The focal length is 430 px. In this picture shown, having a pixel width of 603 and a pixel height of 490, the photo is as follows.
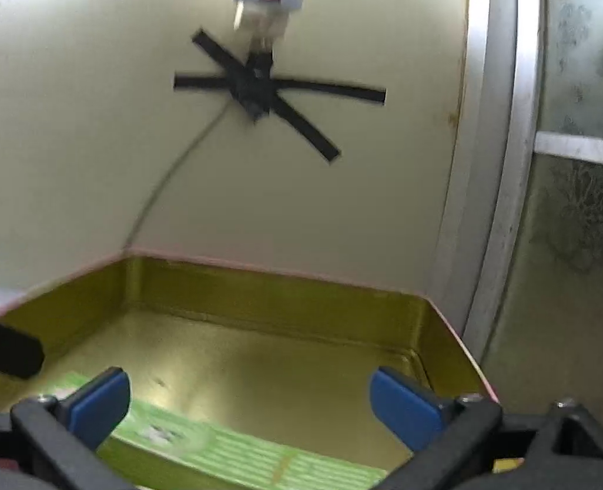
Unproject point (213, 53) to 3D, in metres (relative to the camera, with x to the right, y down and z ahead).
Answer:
(-0.091, -0.207, 0.437)

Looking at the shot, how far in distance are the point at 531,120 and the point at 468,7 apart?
0.177 meters

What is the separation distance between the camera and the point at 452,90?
52.9cm

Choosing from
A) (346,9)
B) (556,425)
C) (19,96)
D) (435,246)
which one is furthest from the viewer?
(435,246)

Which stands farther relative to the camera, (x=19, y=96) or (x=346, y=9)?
(x=346, y=9)

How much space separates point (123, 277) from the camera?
353 millimetres

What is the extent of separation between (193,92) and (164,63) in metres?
0.048

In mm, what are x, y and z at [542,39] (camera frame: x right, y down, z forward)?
(316, -266, 463)

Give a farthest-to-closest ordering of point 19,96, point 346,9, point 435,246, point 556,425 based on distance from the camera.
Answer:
1. point 435,246
2. point 346,9
3. point 19,96
4. point 556,425

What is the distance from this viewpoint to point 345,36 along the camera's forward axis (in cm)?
48.2

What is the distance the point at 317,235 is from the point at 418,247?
14.0 centimetres

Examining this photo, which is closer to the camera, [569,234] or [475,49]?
[569,234]

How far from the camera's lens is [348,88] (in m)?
0.476

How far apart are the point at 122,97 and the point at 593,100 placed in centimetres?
52.6

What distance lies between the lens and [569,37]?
0.421 m

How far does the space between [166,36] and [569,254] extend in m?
0.513

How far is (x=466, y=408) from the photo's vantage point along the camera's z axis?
0.087m

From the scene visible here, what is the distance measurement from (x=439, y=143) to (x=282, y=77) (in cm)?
21.5

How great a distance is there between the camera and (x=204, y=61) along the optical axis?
0.450 m

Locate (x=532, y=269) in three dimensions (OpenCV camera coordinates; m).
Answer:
(0.291, 0.027, 0.499)

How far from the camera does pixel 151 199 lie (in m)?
0.468

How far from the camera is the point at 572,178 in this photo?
1.438ft

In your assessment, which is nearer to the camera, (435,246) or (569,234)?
(569,234)
